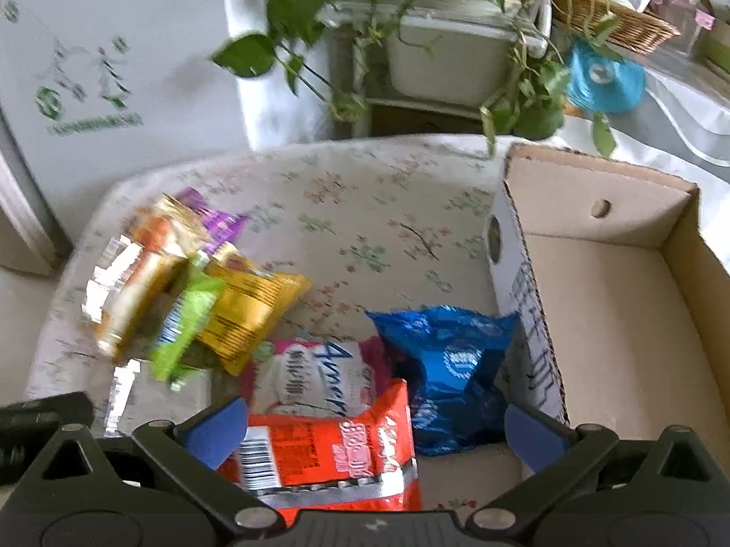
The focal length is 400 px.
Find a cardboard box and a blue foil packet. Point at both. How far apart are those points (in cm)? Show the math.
Cardboard box: at (642, 336), depth ≈ 25.4 cm
Blue foil packet: at (449, 351), depth ≈ 19.6 cm
Difference in the image plane ≈ 16.3 cm
Depth difference = 25.4 - 19.6 = 5.8 cm
Distance = √(difference in the image plane² + depth difference²) = √(16.3² + 5.8²) = 17.3 cm
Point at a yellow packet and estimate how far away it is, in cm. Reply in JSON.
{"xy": [256, 297], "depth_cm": 23.7}
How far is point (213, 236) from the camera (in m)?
0.285
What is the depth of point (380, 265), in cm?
30.6
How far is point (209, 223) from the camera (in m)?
0.285
